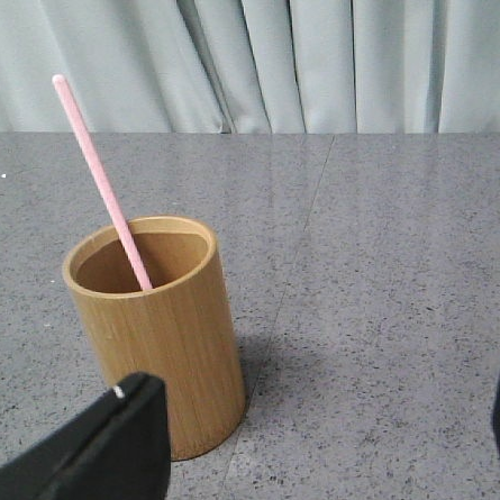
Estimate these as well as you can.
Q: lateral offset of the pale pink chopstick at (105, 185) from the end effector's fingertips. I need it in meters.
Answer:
0.127 meters left.
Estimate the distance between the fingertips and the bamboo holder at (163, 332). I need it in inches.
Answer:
About 7.5 inches.
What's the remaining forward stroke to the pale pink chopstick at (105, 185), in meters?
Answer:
About 0.216 meters.
